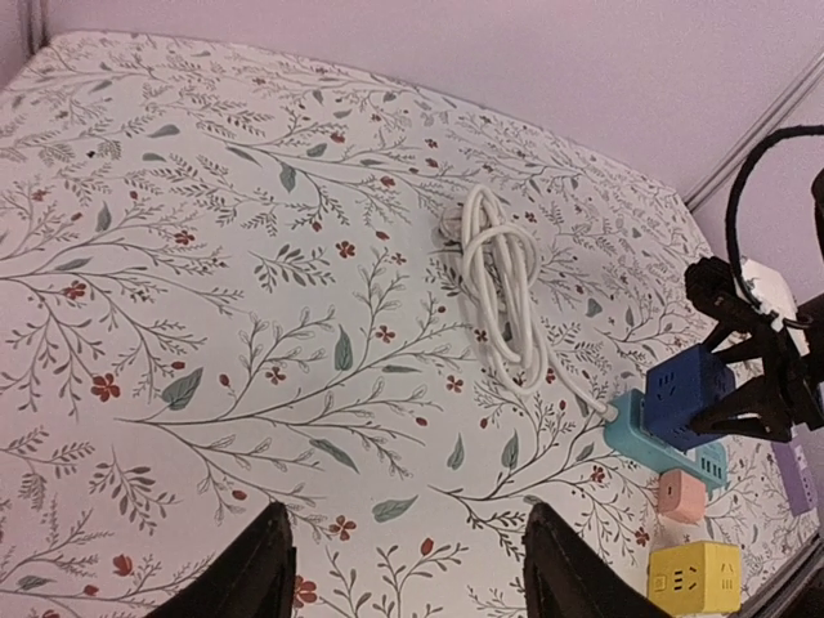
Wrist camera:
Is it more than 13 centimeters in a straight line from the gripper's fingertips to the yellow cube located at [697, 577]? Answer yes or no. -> Yes
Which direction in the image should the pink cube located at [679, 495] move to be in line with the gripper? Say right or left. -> Left
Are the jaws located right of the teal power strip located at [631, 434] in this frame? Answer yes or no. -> No
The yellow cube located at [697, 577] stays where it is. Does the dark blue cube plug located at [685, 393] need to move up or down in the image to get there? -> Down
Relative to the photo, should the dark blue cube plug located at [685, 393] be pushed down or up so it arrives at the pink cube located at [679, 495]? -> Down
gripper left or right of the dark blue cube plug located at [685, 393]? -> Left
